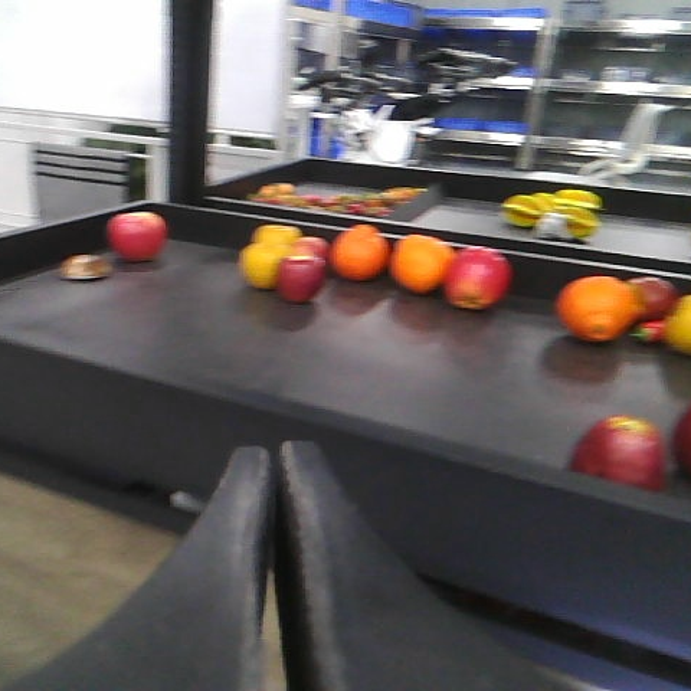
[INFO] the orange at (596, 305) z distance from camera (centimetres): 96.4
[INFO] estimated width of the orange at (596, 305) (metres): 0.094
